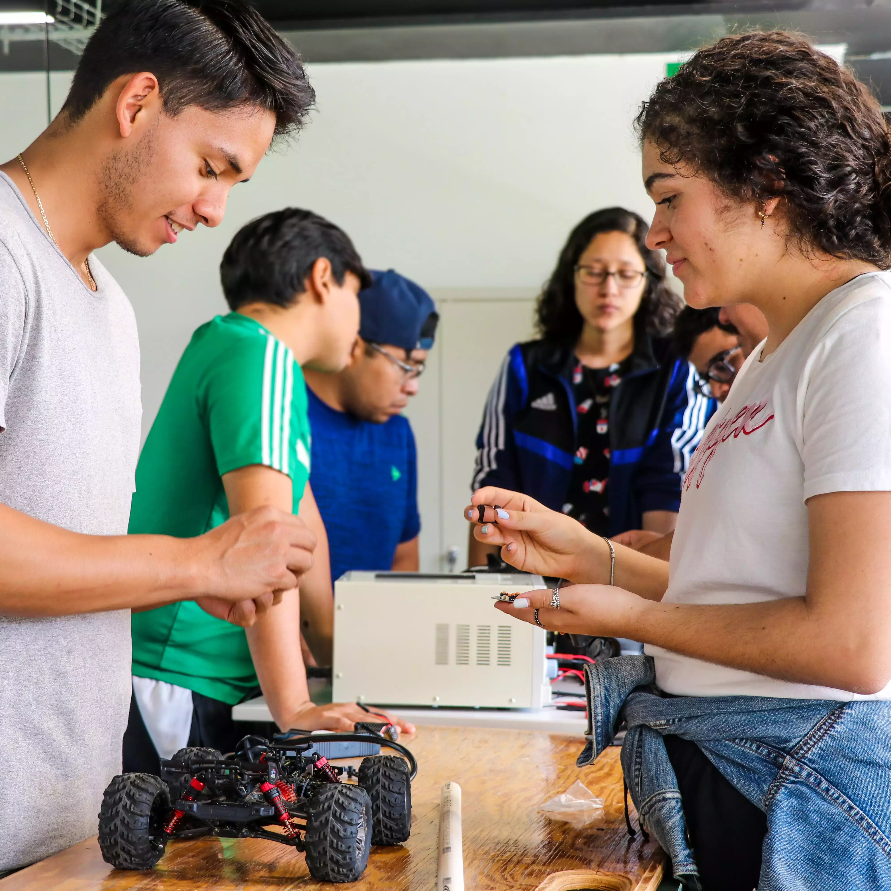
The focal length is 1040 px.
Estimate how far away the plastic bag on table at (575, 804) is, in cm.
116.3
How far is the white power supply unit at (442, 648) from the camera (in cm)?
183.4
